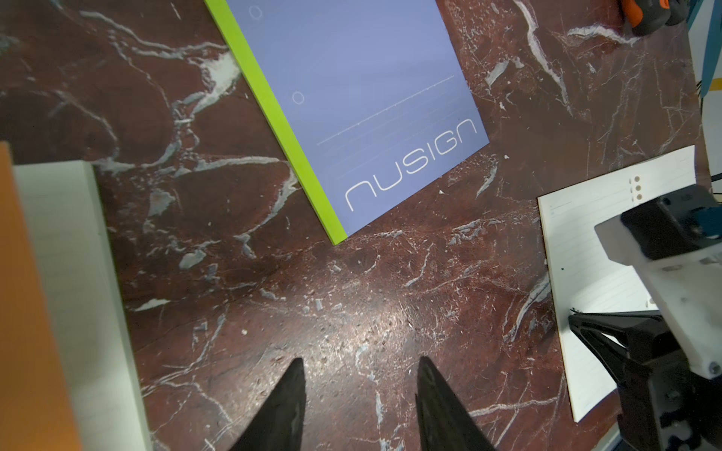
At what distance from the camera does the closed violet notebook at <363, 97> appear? 0.169 metres
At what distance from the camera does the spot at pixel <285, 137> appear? 0.151 metres
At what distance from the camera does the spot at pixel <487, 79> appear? 0.211 metres
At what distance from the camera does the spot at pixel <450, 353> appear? 0.196 metres
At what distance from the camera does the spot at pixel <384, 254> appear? 0.178 metres
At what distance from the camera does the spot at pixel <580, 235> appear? 0.251 metres
